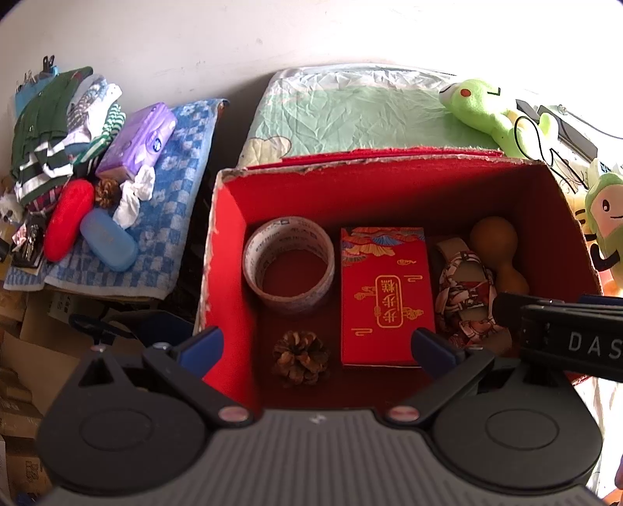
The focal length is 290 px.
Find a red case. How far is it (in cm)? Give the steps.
Location: (386, 280)
Edges: (341, 296), (432, 296)
Size in the image = 432 − 341 = 91 px
Physical size ≈ 8.0 cm
Depth = focal length × physical size / size in the image = 290 × 8.0 / 91 = 25.5 cm
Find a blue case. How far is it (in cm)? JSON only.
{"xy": [109, 241], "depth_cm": 34.0}
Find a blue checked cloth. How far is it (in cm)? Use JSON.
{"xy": [159, 231], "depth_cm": 36.8}
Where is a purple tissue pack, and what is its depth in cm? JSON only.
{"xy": [139, 143], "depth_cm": 38.0}
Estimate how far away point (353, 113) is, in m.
0.422
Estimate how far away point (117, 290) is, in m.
0.333
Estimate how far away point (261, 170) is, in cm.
20.5
